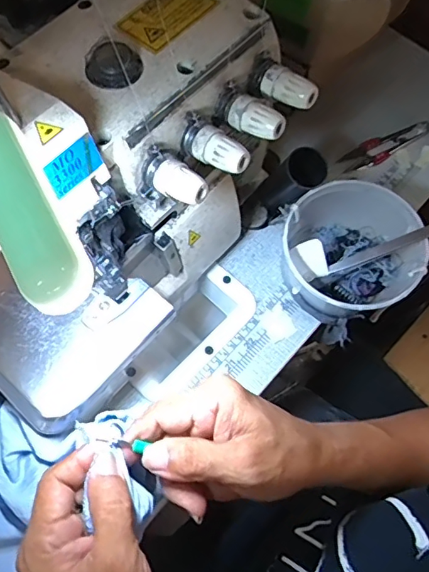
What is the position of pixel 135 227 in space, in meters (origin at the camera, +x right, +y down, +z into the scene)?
(-0.058, -0.043, 0.362)

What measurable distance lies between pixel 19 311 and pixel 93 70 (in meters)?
0.165

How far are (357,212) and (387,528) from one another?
0.266 m

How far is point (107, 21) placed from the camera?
1.060 ft

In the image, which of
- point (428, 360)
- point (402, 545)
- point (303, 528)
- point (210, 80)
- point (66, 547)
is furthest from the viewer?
point (428, 360)

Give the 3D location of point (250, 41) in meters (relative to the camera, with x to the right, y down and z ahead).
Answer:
(0.023, -0.160, 0.328)

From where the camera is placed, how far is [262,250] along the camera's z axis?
0.479 metres

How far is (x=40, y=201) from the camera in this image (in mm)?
166

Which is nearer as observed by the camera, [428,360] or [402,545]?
[402,545]

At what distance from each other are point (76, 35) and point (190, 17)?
0.075 m

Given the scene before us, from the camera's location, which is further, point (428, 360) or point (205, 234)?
point (428, 360)

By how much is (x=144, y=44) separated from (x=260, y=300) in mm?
240

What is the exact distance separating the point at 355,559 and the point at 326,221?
0.942 ft

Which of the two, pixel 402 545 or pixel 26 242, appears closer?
pixel 26 242

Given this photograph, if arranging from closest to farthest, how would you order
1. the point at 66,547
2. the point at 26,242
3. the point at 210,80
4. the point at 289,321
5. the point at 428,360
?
the point at 26,242 < the point at 66,547 < the point at 210,80 < the point at 289,321 < the point at 428,360

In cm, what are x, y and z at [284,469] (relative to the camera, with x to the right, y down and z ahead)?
(3.6, 9.7, 27.1)

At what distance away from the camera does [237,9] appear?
328mm

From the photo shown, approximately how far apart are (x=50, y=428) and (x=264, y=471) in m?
0.146

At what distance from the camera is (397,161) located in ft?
1.691

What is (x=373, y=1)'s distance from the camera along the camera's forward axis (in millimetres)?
420

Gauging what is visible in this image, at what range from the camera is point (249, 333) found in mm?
452

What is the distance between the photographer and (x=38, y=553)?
0.791ft

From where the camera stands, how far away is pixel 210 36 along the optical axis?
0.319 metres
